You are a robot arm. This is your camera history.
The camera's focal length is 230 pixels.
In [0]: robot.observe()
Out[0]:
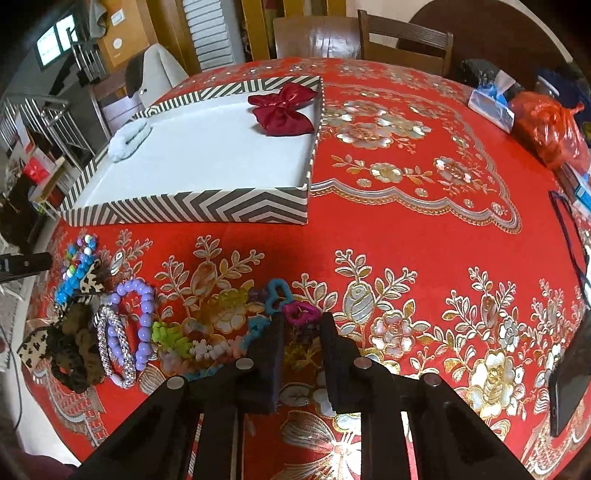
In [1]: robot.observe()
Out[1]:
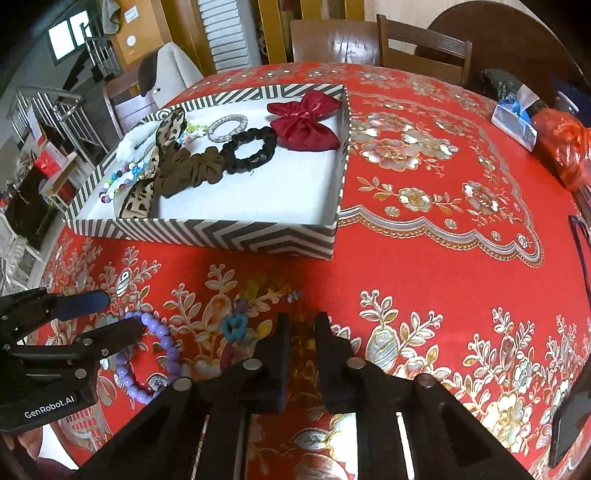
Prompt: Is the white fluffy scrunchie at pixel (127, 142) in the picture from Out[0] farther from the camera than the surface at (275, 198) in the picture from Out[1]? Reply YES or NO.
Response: YES

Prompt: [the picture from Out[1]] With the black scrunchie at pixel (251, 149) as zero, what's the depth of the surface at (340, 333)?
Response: approximately -85mm

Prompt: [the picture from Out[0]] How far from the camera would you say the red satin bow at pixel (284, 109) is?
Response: approximately 209mm

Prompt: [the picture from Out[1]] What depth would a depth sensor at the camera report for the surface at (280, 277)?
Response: approximately 145mm

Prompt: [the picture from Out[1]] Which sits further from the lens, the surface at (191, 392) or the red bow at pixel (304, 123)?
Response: the red bow at pixel (304, 123)

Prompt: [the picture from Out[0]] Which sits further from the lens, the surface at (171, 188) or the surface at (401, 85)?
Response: the surface at (401, 85)

